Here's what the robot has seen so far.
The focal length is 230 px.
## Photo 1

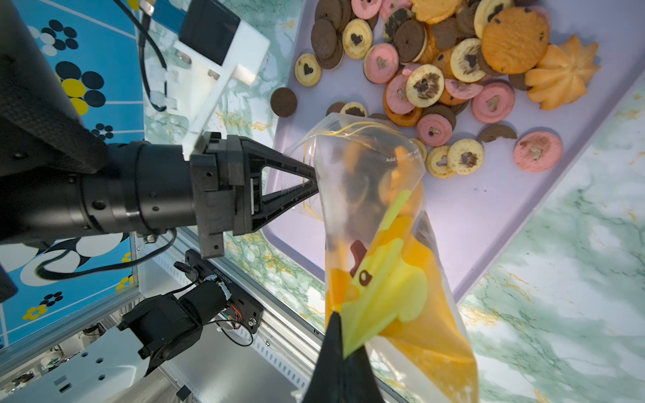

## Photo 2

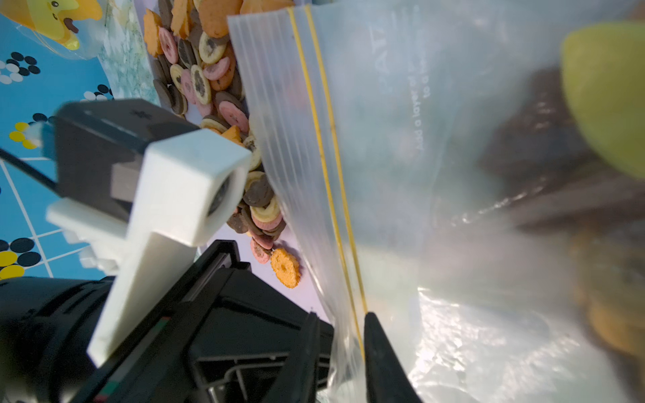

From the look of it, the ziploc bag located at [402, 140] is 12.6 cm from the camera.
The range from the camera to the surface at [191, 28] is 19.8 cm.
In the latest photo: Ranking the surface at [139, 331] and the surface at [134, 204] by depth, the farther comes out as the surface at [139, 331].
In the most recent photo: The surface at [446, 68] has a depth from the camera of 10.4 cm.
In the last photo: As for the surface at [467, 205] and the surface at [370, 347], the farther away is the surface at [467, 205].
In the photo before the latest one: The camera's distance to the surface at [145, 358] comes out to 30.2 cm.
